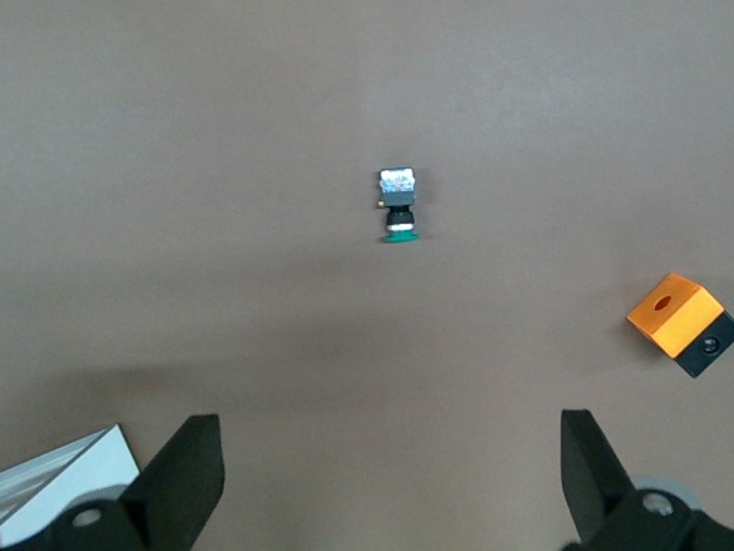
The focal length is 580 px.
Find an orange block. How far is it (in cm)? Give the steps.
Pixel: (685, 323)
Endpoints: (651, 289), (718, 356)
Size in the image = √((718 - 651)² + (356 - 289)²) = 95 px
Physical size ≈ 9.5 cm
Depth = focal length × physical size / size in the image = 580 × 9.5 / 95 = 58.0 cm
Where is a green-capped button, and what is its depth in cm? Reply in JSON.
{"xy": [397, 209], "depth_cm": 61.5}
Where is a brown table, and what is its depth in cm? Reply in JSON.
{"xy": [173, 75], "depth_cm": 61.9}
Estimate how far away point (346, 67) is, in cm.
61.9
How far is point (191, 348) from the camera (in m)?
0.650
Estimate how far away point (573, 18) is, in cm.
61.5
